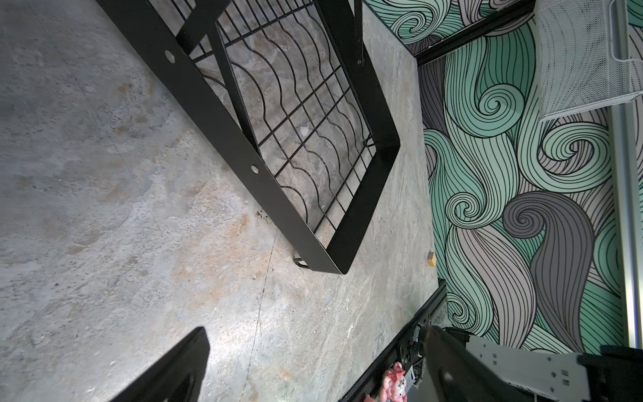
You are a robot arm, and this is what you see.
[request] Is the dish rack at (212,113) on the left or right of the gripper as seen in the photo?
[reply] Left
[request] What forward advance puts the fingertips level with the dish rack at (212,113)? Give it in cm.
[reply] Approximately 13.2 cm
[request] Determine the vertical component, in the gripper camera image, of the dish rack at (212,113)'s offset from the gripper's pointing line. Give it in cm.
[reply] 6.9 cm up
